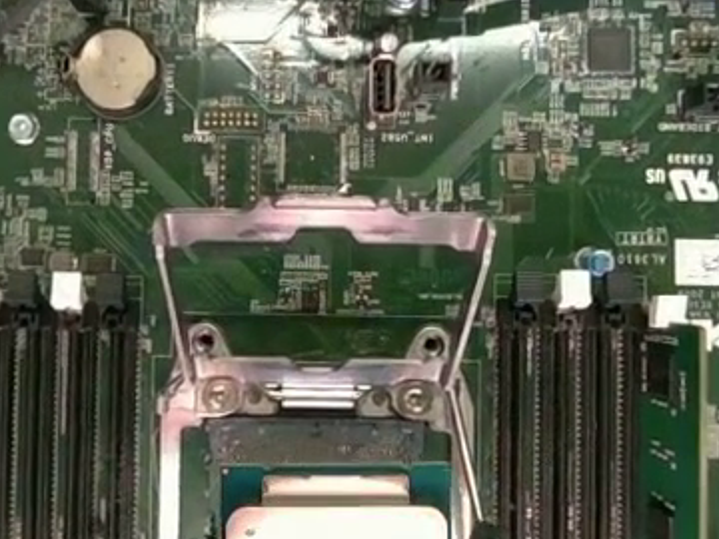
[request] Depth of pixel (496, 112) from the viewer?
[reply] Looks like 7.9 in.
[request] What distance is the green stick seen at (666, 482) from the camera at?
[reply] Depth: 7.2 in.
[request] What's the camera's distance to pixel (174, 106)?
[reply] Maybe 7.7 in.
[request] Guess how far pixel (390, 454) is from the lens.
[reply] Roughly 7.6 in.
